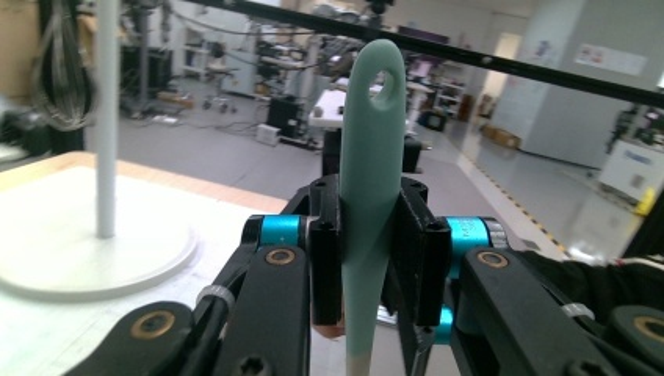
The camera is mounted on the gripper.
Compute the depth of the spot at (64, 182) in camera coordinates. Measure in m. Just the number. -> 0.5
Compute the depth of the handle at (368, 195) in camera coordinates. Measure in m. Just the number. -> 0.1
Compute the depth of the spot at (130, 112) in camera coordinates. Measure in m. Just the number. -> 2.9
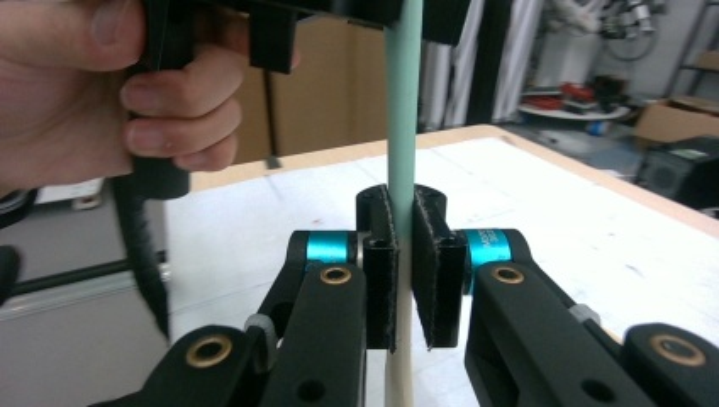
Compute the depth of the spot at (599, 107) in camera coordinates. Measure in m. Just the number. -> 2.6
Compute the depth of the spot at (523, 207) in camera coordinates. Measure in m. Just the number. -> 0.4
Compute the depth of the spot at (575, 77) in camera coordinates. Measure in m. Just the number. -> 2.8
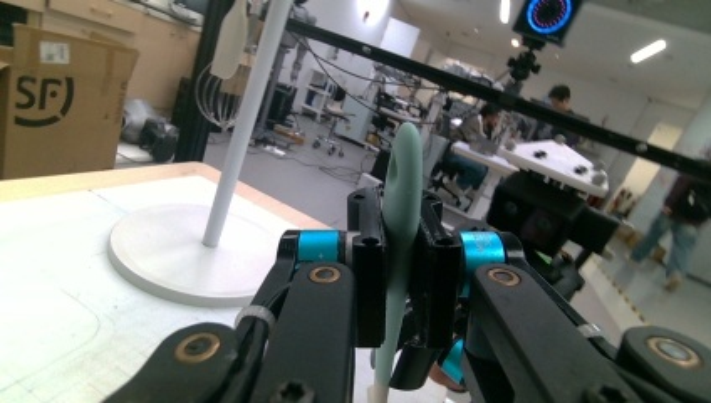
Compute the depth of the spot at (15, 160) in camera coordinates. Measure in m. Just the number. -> 1.4
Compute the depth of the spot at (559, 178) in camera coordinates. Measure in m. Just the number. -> 0.2
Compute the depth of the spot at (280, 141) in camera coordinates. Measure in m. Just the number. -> 3.6
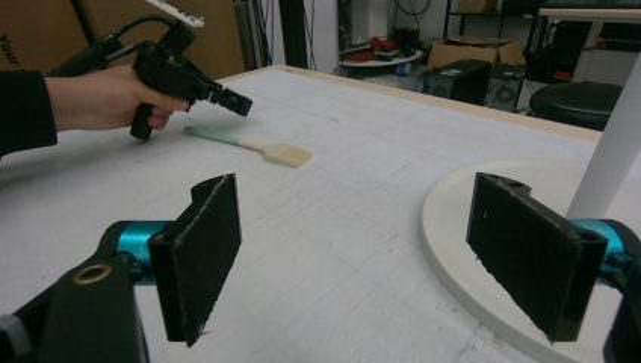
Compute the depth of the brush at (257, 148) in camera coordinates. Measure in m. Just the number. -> 0.4
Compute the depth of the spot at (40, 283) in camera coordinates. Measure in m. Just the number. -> 0.2
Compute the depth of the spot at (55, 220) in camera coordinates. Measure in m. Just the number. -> 0.3
